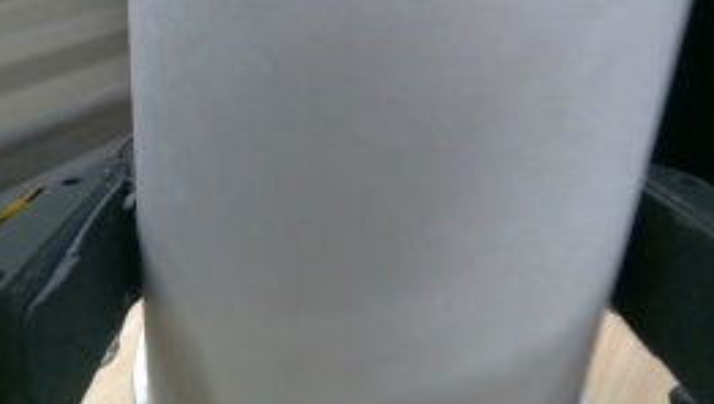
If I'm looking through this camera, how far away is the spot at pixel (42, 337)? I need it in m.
0.067 m.
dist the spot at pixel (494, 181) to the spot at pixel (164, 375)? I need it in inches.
2.2 in.
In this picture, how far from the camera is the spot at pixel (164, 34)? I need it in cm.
6.1 cm.
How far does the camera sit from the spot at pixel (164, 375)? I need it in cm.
8.6 cm.
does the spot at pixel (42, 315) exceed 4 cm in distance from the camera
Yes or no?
Yes.
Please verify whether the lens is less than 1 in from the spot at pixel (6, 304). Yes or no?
No.
